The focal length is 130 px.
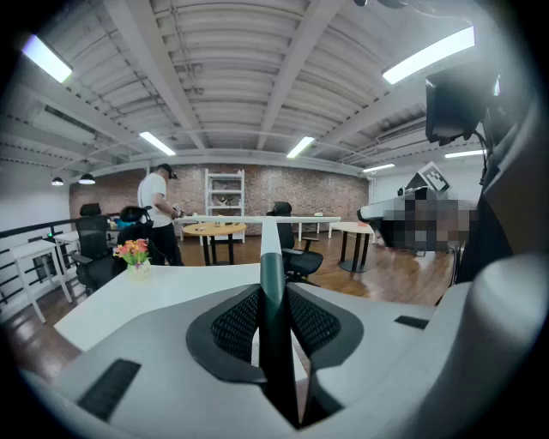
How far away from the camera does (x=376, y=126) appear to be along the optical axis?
2311 millimetres

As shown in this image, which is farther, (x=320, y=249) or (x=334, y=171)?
(x=334, y=171)

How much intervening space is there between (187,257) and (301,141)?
3.592m

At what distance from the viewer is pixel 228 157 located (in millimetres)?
3849

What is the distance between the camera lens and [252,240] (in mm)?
3862

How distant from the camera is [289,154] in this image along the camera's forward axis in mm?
3591

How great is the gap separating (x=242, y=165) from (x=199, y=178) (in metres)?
1.453

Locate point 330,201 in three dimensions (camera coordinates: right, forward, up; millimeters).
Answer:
(2263, 4962, 675)

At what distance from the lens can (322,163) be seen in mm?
4649

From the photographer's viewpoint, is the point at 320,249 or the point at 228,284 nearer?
the point at 228,284

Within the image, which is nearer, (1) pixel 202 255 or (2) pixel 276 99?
(2) pixel 276 99

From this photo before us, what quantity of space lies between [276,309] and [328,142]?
13.380 feet

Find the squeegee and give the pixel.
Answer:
[271, 282]

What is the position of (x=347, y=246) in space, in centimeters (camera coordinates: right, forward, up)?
(201.8, 325.4, -77.1)

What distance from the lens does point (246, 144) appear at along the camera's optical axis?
3.854 meters

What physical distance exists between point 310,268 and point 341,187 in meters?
4.879

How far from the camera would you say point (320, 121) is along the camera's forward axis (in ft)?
8.340

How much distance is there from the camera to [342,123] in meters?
2.474
